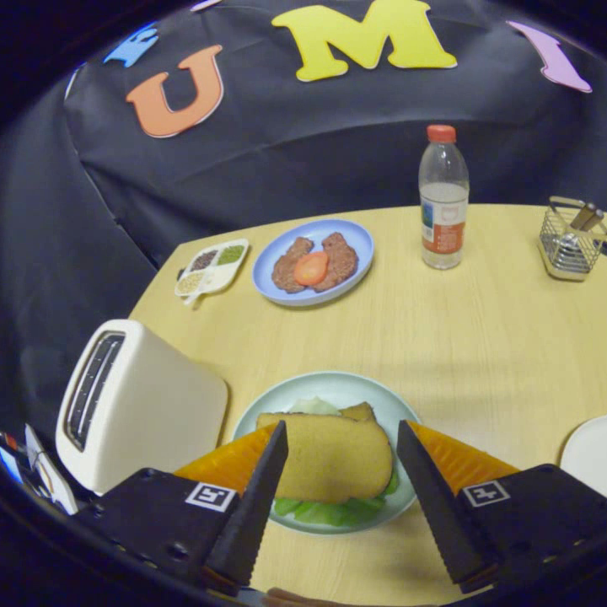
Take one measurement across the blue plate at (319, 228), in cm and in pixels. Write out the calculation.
Real span ≈ 21.3 cm
Opposite edges: (254, 283), (373, 243)
Span in the image = √((373 - 254)² + (283 - 243)²) = 126 px
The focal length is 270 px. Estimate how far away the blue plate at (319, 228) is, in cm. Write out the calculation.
Depth = focal length × real span / span in the image = 270 × 21.3 / 126 = 45.6 cm
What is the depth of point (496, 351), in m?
0.285
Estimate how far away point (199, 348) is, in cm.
39.5
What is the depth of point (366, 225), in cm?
51.4
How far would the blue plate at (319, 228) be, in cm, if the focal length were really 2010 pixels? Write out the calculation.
Depth = focal length × real span / span in the image = 2010 × 21.3 / 126 = 339.8 cm
